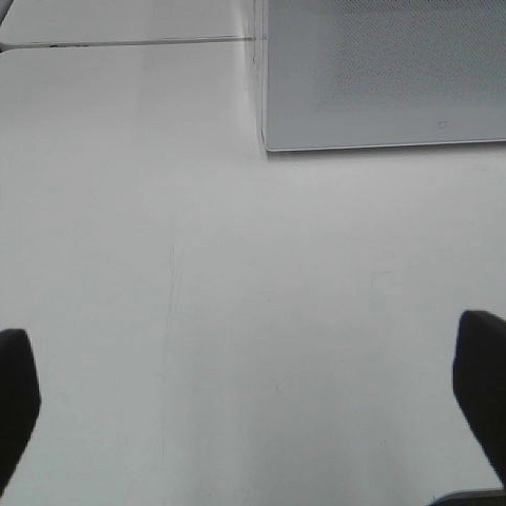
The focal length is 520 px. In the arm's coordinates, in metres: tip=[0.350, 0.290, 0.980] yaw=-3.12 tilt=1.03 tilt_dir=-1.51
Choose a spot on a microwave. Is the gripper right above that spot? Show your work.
Microwave: at (420, 75)
Where the gripper would land: below the image
Offset right in the image ≈ 0.147 m
Offset up in the image ≈ 0.346 m
Image right, in the arm's axes = (cos(yaw), sin(yaw)) = (cos(-3.12), sin(-3.12)) = (-1.000, -0.022)
Image up, in the arm's axes = (-sin(yaw), cos(yaw)) = (0.022, -1.000)
Move = offset right * image right + offset up * image up = 0.147 * (-1.000, -0.022) + 0.346 * (0.022, -1.000) = (-0.139, -0.349) m
New position = tip + move = (0.350, 0.290) + (-0.139, -0.349) = (0.211, -0.059) m
Distance to move = sqrt((-0.139)^2 + (-0.349)^2) = 0.376 m
Lined up (within 0.02 m)? 0.376 >= 0.02, so no
